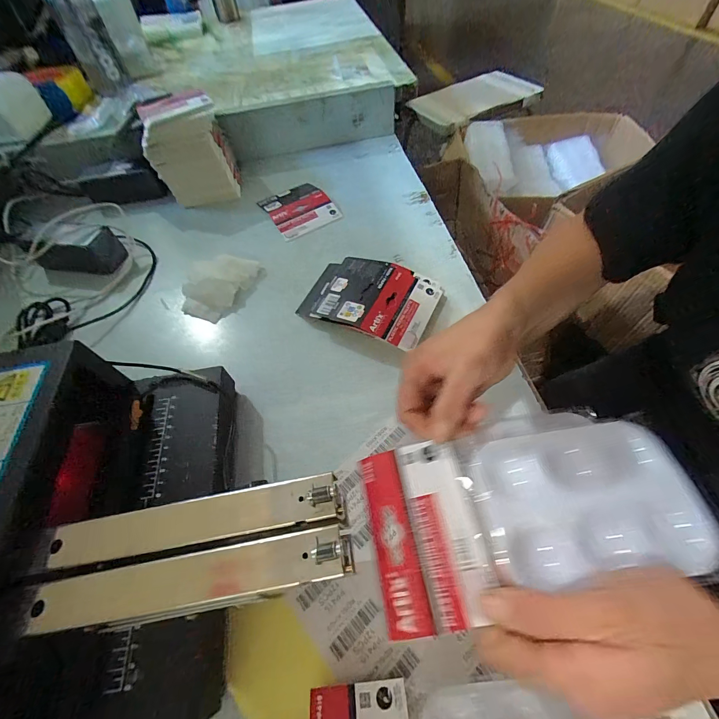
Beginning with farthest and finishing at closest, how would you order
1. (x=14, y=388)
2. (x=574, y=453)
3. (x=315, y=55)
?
1. (x=315, y=55)
2. (x=14, y=388)
3. (x=574, y=453)

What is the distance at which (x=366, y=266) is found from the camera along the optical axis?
41.8cm

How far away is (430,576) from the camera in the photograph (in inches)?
7.38

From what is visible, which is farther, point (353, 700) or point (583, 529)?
point (353, 700)

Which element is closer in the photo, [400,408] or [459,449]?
[459,449]

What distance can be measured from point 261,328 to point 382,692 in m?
0.358

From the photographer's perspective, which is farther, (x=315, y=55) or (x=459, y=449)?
(x=315, y=55)

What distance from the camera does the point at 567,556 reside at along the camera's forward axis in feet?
0.596

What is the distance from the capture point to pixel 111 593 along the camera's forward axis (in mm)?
184

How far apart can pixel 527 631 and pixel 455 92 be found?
1.432 meters

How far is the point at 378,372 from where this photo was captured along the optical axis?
0.366m

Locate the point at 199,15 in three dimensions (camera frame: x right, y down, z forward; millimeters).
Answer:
(-477, -1029, 989)

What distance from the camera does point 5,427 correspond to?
0.760 feet

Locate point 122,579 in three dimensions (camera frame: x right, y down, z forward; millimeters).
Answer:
(-134, 125, 187)

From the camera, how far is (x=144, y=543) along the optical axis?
0.644ft

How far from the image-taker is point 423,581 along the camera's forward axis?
187 millimetres

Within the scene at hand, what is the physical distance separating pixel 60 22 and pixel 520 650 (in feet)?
3.665

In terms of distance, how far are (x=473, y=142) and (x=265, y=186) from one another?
0.739 meters

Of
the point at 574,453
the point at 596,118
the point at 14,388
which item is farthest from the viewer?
the point at 596,118

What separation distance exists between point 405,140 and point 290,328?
3.148 feet

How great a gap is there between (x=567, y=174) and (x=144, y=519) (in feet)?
4.332

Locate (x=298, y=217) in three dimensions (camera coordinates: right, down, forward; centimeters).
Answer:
(-9.7, -22.5, 52.5)

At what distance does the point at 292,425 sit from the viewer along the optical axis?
0.343 metres
